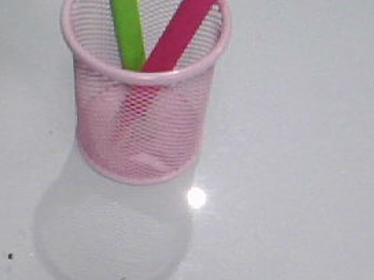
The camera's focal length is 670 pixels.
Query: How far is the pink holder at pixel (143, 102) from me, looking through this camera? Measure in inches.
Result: Depth: 13.6 inches.
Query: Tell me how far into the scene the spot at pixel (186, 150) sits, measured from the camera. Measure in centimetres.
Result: That's 39.7 centimetres.
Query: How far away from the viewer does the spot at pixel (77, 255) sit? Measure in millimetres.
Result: I'd say 373 millimetres.
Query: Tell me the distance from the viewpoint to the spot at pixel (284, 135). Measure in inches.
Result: Its depth is about 17.3 inches.
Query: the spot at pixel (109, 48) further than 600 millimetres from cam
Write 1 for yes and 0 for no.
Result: 0
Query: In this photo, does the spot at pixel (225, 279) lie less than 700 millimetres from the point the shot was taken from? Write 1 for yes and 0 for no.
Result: 1
